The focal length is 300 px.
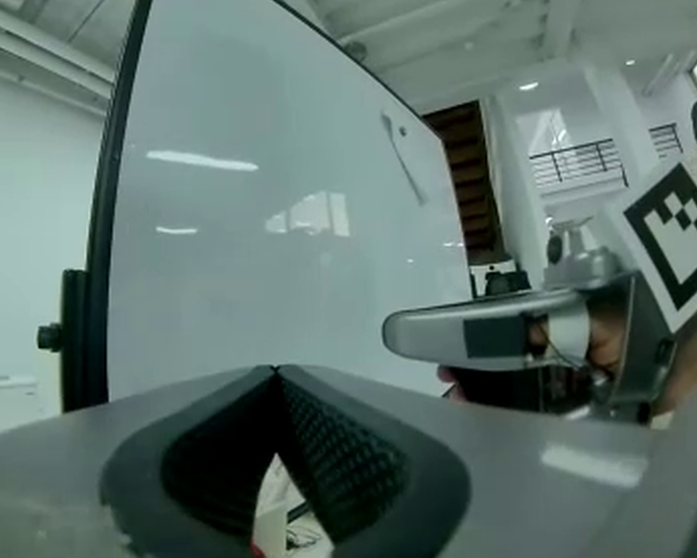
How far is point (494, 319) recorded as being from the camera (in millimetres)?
152

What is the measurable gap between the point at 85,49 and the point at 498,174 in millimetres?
4052

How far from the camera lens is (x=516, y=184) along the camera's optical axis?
2585 mm

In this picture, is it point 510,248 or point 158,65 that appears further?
point 510,248

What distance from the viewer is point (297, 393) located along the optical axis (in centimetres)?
10.0

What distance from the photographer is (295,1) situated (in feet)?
3.994

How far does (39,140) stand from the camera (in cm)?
116.7

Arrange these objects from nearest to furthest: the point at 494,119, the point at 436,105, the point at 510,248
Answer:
1. the point at 436,105
2. the point at 494,119
3. the point at 510,248

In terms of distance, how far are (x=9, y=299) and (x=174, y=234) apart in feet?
6.426

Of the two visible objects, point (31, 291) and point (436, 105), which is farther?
point (436, 105)

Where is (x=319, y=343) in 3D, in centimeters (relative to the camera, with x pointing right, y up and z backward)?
(-4.0, -9.4, -44.9)

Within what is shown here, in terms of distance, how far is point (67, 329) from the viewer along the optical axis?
17.7 cm

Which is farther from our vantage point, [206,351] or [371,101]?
[371,101]

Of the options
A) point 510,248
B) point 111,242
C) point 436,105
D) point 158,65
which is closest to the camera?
point 111,242

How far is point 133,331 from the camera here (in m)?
0.233

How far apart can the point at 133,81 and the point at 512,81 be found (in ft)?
9.616

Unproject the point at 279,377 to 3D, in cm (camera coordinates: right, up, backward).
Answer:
(-2.3, -3.5, -10.6)

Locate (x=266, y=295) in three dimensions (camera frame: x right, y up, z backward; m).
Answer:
(-0.099, -0.022, -0.372)

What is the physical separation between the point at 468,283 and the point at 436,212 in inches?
13.94

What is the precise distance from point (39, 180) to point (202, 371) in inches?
83.23

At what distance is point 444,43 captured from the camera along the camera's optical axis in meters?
1.957

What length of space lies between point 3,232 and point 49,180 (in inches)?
18.42

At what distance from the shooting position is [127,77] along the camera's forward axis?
0.218 metres
